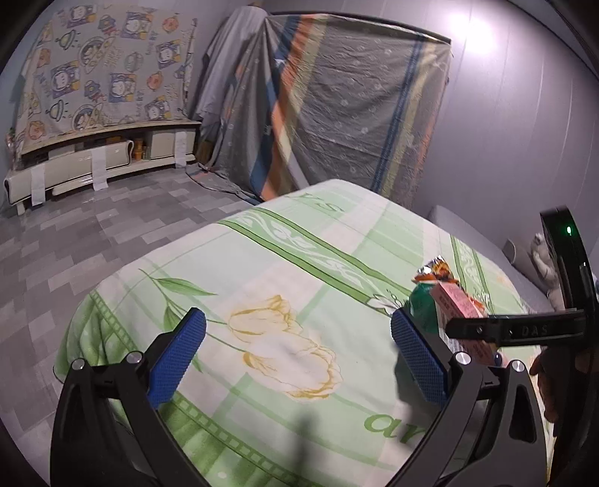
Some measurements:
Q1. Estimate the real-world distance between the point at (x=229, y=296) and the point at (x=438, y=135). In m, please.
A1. approx. 1.976 m

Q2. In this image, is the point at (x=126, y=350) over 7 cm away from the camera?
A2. yes

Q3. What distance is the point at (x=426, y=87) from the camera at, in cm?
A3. approx. 100.4 cm

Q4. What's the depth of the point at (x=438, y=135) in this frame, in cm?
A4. approx. 147.3 cm

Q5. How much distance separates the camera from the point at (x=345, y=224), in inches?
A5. approx. 16.9 in

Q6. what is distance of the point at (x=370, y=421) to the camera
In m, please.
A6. approx. 0.135 m

